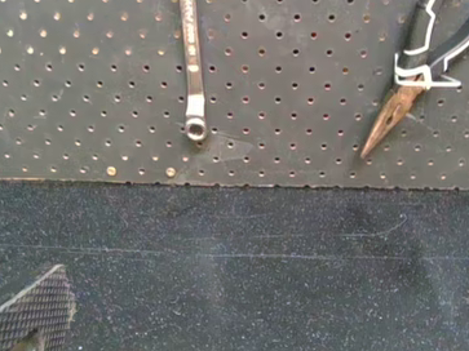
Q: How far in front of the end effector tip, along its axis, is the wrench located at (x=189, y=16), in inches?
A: 9 inches.
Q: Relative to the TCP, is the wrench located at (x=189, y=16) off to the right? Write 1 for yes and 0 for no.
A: 0
